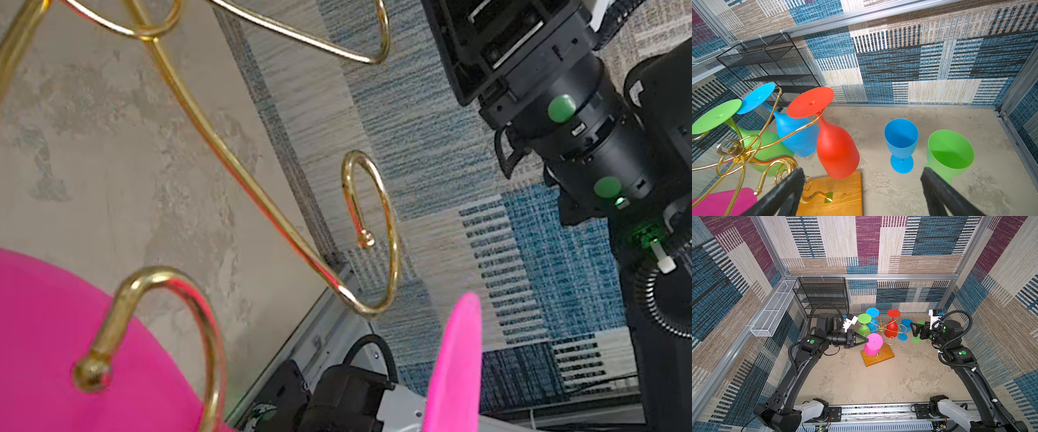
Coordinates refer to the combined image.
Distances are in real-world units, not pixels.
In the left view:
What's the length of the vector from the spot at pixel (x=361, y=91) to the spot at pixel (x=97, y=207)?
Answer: Around 36.2 cm, point to point.
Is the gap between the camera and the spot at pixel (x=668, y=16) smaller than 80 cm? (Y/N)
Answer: Y
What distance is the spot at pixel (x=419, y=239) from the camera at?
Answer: 81.6 cm or so.
